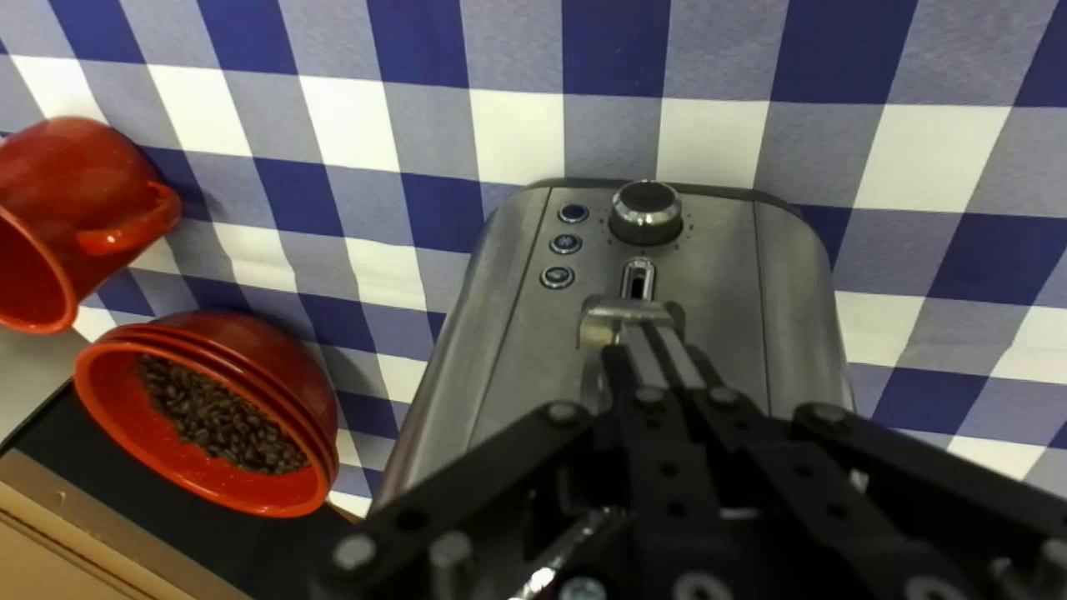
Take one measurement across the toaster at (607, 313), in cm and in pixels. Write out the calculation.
Real span ≈ 14.6 cm
Endpoints: (434, 349), (830, 268)
Apparent span = √((830 - 434)² + (349 - 268)²) = 404 px
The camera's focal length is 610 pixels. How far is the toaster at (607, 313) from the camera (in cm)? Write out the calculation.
Distance = focal length × real span / apparent span = 610 × 14.6 / 404 = 22.0 cm
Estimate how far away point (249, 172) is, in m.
0.319
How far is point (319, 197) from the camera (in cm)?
31.8
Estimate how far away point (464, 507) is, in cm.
9.3
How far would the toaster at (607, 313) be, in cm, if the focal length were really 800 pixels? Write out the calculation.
Distance = focal length × real span / apparent span = 800 × 14.6 / 404 = 28.9 cm
